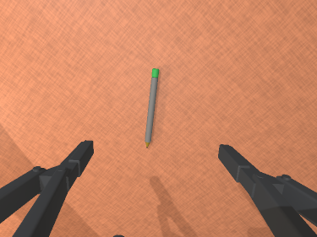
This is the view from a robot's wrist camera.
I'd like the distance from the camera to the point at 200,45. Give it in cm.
About 27.6 cm
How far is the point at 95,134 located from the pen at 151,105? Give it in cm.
About 9.7 cm
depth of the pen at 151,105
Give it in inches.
About 11.3 in
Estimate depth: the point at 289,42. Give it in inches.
About 11.1 in
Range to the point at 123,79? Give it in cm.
About 28.3 cm
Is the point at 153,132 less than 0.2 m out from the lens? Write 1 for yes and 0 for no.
0
